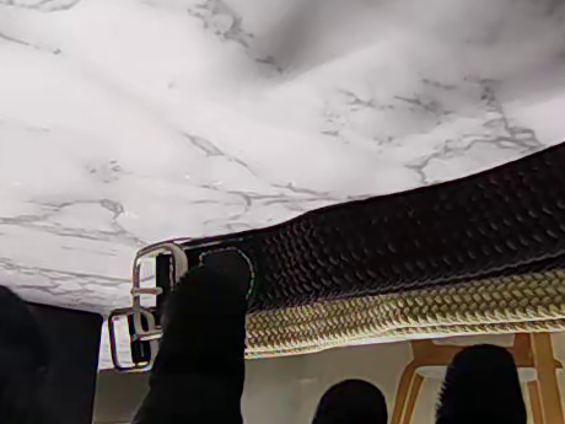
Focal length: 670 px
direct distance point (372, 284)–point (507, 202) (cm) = 5.6
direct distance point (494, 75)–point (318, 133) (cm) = 5.3
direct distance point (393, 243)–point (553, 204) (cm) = 5.7
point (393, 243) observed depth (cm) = 22.8
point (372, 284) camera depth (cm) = 23.2
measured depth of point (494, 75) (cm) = 16.3
